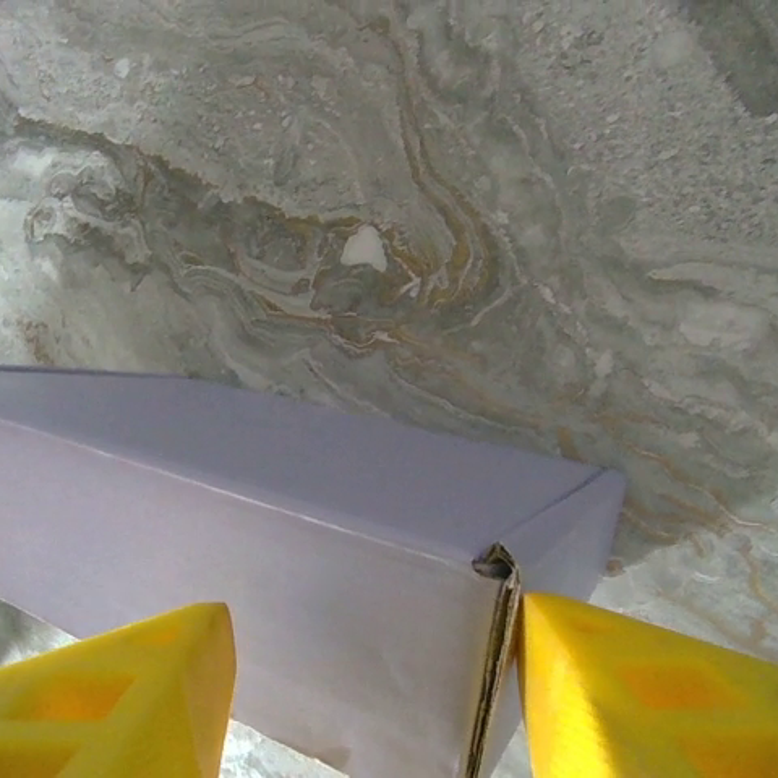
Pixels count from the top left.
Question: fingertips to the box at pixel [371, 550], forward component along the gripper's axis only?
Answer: 1.1 centimeters forward.

